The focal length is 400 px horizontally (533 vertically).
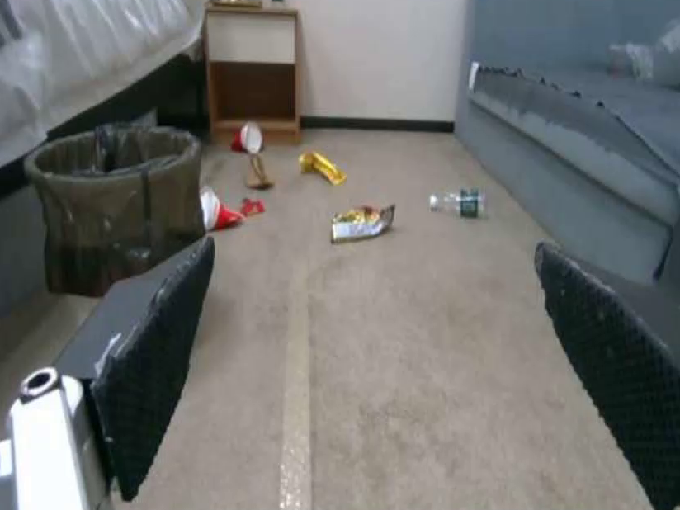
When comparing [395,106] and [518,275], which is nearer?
[518,275]

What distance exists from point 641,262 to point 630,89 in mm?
517

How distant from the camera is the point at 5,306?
2.419 ft

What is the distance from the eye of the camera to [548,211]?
1.14m

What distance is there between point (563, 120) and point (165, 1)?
46.10 inches

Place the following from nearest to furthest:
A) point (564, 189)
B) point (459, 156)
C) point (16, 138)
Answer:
1. point (16, 138)
2. point (564, 189)
3. point (459, 156)

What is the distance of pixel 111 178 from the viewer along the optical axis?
1.673 feet

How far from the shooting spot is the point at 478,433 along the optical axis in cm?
57.9

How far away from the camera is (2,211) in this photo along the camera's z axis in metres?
0.70

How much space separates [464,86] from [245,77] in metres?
1.02

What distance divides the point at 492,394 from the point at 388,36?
1571 millimetres

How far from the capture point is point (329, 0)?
182.5cm

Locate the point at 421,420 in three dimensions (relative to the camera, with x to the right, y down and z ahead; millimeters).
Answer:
(119, 182, 594)

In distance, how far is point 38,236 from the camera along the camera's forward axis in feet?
2.61

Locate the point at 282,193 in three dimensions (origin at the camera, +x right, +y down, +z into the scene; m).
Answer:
(-0.186, -0.149, 1.291)

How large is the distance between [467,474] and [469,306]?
352 millimetres

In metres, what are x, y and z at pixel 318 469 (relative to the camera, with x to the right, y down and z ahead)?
(-0.028, 0.208, 0.520)

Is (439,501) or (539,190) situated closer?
(439,501)

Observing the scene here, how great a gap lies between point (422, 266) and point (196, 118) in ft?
4.31

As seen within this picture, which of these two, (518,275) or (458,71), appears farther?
(458,71)

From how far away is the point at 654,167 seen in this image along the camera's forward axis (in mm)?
754

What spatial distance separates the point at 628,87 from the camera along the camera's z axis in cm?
114.1

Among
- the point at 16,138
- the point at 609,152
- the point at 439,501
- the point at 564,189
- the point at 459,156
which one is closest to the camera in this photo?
the point at 439,501
